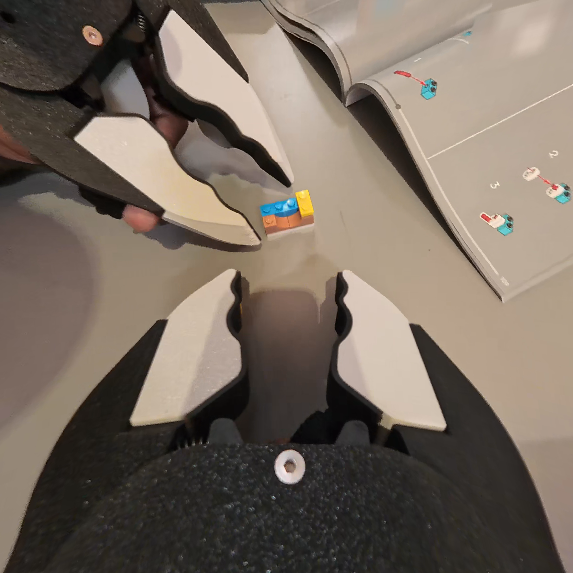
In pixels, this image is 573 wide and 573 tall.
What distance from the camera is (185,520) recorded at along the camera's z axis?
43mm

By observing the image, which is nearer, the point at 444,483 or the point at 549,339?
the point at 444,483

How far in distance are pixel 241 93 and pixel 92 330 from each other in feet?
0.544

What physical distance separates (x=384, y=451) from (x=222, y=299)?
0.243 ft

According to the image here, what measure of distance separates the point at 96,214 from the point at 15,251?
0.204ft

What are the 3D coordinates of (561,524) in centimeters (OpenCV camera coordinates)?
(12.8, 11.1, 11.6)

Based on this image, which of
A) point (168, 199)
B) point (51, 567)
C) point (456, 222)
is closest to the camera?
point (51, 567)

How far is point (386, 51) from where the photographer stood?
187 millimetres

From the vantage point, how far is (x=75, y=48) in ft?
0.318

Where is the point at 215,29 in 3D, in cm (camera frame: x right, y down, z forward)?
(-3.4, -12.2, 12.3)

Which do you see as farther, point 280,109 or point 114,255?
point 280,109

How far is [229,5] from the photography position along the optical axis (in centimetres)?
24.6

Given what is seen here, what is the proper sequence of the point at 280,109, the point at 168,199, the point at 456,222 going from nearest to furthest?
the point at 168,199
the point at 456,222
the point at 280,109

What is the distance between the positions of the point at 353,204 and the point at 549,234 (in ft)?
0.388

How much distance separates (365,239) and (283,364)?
0.311ft

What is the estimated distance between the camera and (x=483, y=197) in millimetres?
159

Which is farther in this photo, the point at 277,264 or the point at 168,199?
the point at 277,264

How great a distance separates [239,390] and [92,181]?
10.6cm

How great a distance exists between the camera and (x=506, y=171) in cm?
16.0

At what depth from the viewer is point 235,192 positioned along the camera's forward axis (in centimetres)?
18.6

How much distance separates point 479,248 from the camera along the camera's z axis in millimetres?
154

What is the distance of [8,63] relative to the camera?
0.292 feet

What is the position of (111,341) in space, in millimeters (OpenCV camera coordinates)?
(-110, 35, 161)
